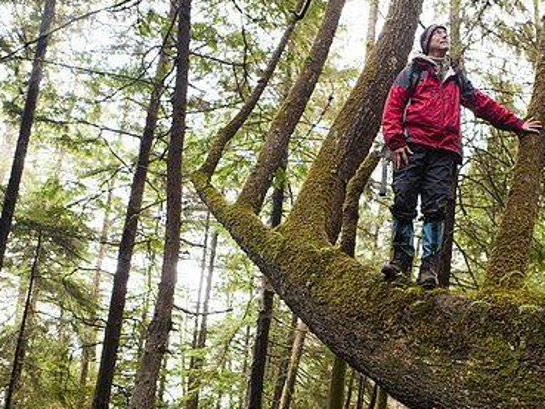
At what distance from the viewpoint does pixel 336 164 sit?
4597 millimetres

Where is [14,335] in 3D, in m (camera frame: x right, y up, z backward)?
(-7.58, -3.91, -16.83)

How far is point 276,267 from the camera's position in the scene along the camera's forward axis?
3.65 meters

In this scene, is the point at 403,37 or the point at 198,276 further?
the point at 198,276

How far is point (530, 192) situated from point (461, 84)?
5.06 feet

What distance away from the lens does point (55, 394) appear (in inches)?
539

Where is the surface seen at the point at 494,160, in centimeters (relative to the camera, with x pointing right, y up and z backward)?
(370, 74, -864)

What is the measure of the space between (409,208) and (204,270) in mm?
20846

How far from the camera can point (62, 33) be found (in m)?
15.1

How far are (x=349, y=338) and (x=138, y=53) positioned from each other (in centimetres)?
978

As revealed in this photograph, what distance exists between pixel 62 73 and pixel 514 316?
1541 cm

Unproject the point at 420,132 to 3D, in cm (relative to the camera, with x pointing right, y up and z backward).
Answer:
(110, 54, -391)

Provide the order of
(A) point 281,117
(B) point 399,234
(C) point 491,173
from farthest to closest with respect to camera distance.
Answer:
(C) point 491,173, (A) point 281,117, (B) point 399,234

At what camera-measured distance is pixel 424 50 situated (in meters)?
4.32

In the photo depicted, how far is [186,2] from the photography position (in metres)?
6.84

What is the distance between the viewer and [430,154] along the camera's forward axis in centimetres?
395

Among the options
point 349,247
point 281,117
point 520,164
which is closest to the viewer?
point 520,164

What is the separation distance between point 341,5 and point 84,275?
2160 cm

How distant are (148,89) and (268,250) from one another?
8099mm

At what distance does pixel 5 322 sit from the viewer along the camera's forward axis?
1941 cm

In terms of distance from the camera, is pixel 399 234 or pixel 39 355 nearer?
pixel 399 234

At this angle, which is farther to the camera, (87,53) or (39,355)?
(39,355)

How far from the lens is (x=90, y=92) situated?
13.3m
